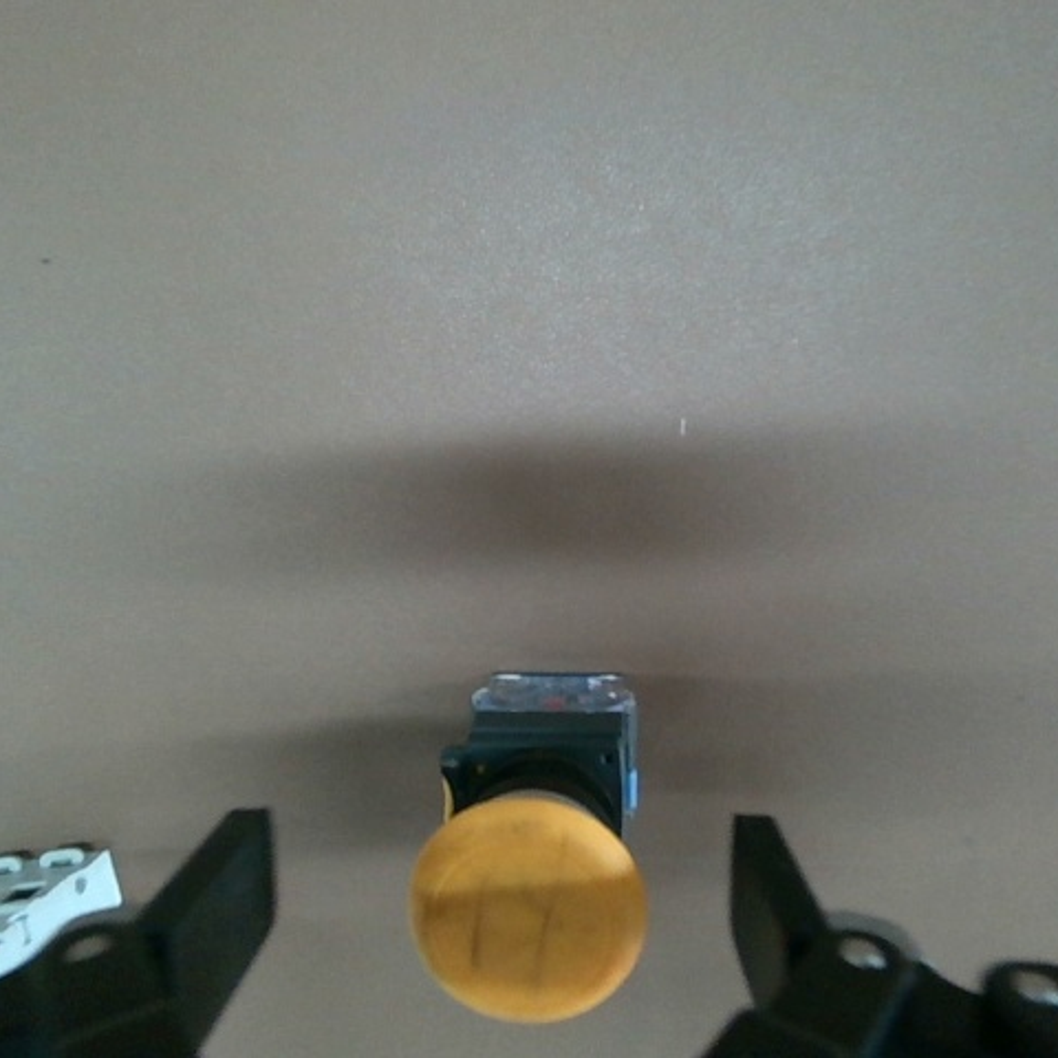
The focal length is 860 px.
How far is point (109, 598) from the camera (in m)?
0.211
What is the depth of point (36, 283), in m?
0.199
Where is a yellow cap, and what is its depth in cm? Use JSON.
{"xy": [527, 891], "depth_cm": 13.4}
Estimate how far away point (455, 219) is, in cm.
19.2
